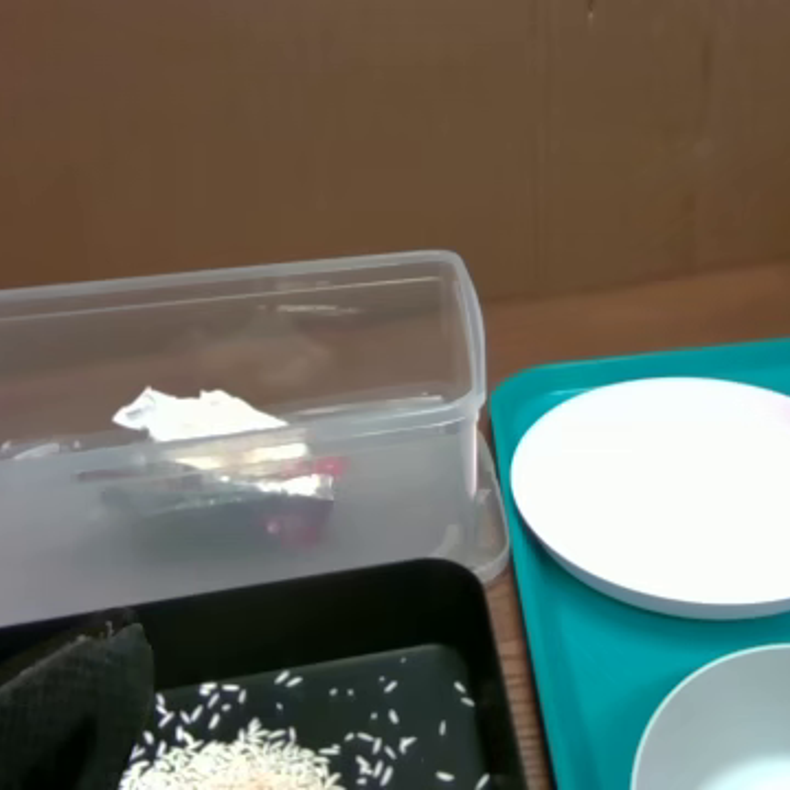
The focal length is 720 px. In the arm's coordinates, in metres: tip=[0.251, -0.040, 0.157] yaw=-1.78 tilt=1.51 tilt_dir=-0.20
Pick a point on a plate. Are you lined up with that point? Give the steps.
Plate: pixel (703, 494)
Spot straight below the gripper: below the picture
Offset right in the picture: about 0.100 m
Offset up in the picture: about 0.233 m
Picture right, in the arm's axes = (cos(yaw), sin(yaw)) = (cos(-1.78), sin(-1.78)) = (-0.208, -0.978)
Picture up, in the arm's axes = (-sin(yaw), cos(yaw)) = (0.978, -0.208)
Move = offset right * picture right + offset up * picture up = 0.100 * (-0.208, -0.978) + 0.233 * (0.978, -0.208) = (0.207, -0.146) m
Target = tip + move = (0.251, -0.040) + (0.207, -0.146) = (0.458, -0.186) m
Length of the move = sqrt(0.207^2 + (-0.146)^2) = 0.253 m
Lined up (within 0.02 m)? 0.253 >= 0.02, so no
